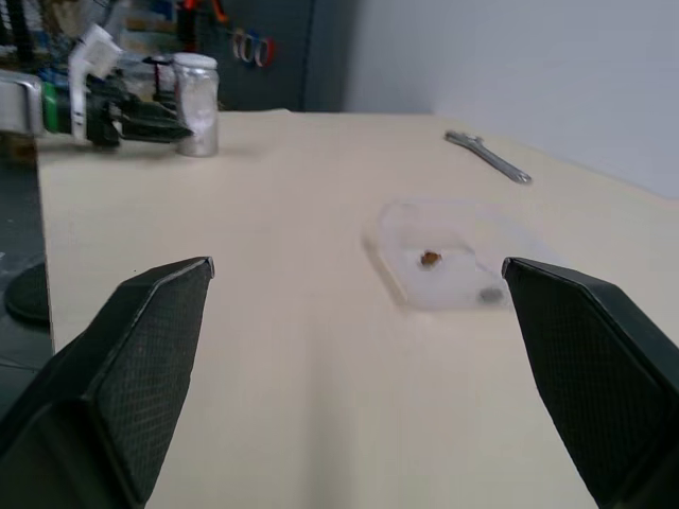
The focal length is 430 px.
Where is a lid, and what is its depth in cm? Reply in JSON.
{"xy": [183, 58], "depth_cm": 45.0}
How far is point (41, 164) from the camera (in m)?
0.447
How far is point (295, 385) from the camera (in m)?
0.225
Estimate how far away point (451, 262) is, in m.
0.348
